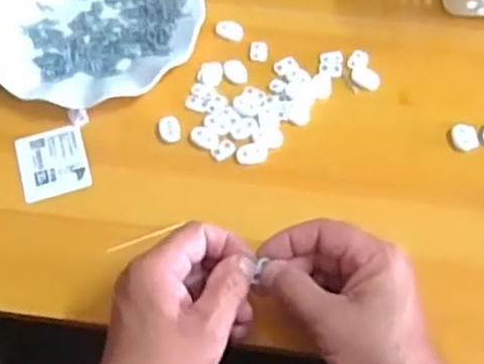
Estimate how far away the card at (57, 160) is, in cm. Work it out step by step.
Edges: (18, 173), (86, 154)
Real size: about 5.4 cm
Apparent size = sqrt((86 - 18)^2 + (173 - 154)^2) = 71 px
Focal length: about 700 px
Depth = focal length * real size / apparent size = 700 * 5.4 / 71 = 53.2 cm
